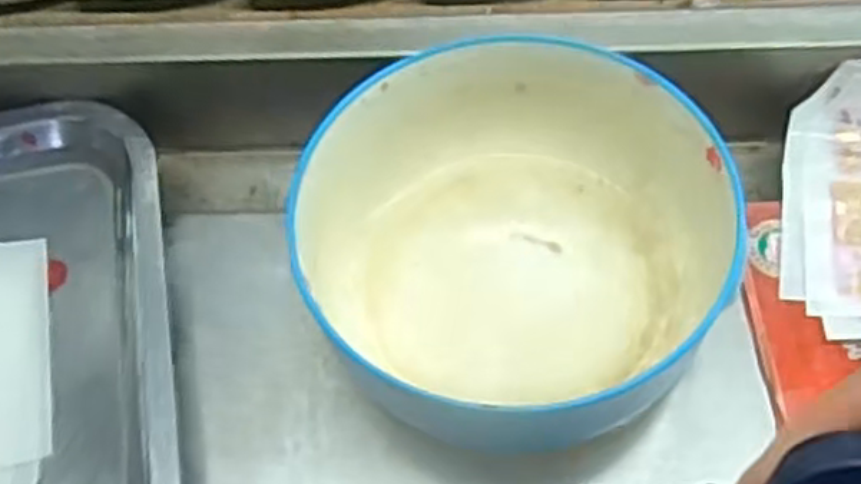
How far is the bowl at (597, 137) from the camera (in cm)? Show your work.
Endpoints: (288, 243), (745, 243)
True size ≈ 17.4 cm
Size in the image = 745 - 288 = 457 px
Focal length ≈ 1000 px
Depth = focal length · true size / size in the image = 1000 · 17.4 / 457 = 38.1 cm
